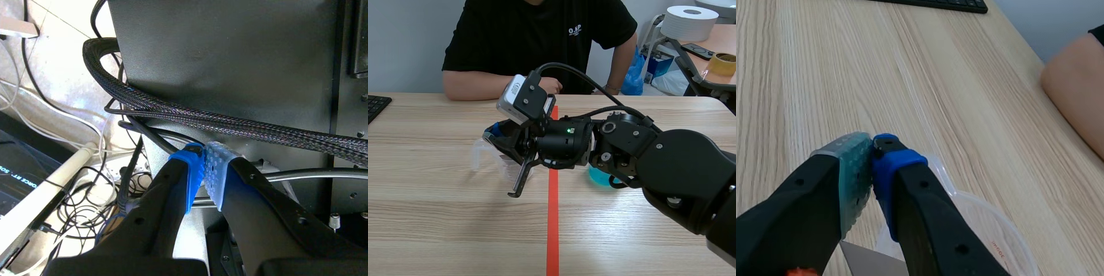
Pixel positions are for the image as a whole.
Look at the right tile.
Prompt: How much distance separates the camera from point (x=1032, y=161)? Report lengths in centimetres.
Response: 37.5 centimetres

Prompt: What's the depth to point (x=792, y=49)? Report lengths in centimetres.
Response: 37.5 centimetres

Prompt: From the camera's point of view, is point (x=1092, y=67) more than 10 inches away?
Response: yes

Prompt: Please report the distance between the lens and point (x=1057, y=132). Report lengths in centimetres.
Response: 42.3 centimetres

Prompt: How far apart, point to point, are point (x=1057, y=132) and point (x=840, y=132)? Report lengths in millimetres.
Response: 273 millimetres

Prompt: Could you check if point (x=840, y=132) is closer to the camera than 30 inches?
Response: yes

